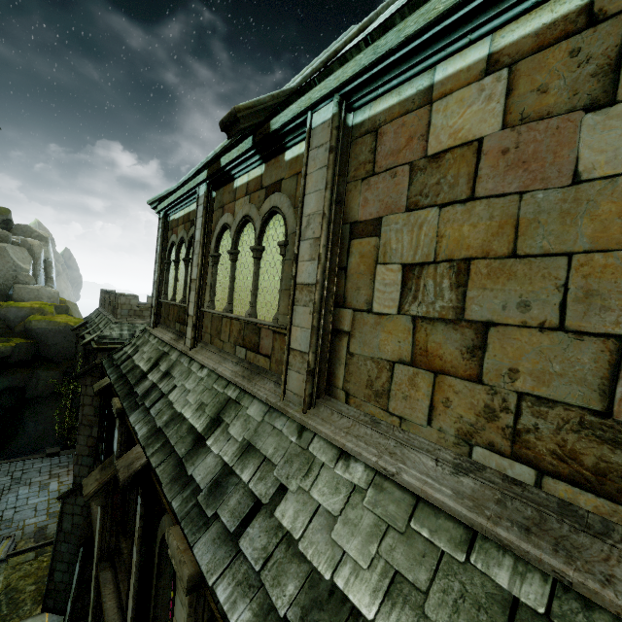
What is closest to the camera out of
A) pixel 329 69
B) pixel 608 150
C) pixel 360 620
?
pixel 608 150

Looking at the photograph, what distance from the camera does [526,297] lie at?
223 centimetres

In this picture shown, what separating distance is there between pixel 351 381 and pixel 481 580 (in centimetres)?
189

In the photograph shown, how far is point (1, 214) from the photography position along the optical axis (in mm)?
40219

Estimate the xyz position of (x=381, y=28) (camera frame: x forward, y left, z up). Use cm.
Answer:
(308, -70, 280)

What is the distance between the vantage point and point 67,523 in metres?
10.9

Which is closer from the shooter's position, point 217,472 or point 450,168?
point 450,168

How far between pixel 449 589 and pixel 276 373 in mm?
3123

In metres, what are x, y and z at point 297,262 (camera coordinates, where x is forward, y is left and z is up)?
(4.16, 0.18, 0.64)

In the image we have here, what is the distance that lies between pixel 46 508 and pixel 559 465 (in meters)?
27.2

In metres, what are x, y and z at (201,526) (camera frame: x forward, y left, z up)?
(3.45, 1.21, -2.39)

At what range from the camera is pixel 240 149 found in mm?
5586

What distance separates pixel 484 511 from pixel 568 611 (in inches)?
22.8

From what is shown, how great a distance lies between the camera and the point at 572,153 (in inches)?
81.8

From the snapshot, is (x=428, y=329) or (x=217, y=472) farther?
(x=217, y=472)

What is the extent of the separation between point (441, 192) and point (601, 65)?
1171 millimetres

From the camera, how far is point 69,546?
10.9 meters

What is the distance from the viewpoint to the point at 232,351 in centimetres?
588

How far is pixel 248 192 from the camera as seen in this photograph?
5.79 m

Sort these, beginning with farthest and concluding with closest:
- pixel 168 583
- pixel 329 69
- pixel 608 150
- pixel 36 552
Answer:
pixel 36 552 > pixel 168 583 > pixel 329 69 > pixel 608 150

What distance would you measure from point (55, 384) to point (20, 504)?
12.8 meters

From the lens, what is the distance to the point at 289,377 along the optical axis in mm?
4156

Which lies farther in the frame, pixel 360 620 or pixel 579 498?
pixel 360 620
